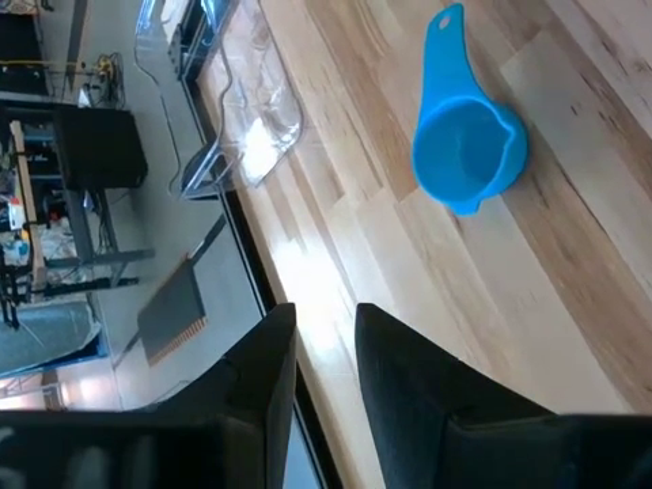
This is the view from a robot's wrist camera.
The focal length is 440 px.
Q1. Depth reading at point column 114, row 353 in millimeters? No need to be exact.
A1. About 4943 mm.

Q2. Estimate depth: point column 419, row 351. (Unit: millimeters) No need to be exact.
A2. About 80 mm.

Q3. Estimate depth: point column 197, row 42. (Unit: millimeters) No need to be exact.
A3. About 633 mm.

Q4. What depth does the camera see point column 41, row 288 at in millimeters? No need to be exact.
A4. About 3381 mm.

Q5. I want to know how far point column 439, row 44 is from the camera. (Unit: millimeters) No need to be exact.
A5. About 312 mm.

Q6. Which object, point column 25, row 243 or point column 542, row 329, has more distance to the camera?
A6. Point column 25, row 243.

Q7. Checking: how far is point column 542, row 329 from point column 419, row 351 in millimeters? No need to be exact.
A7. About 270 mm.

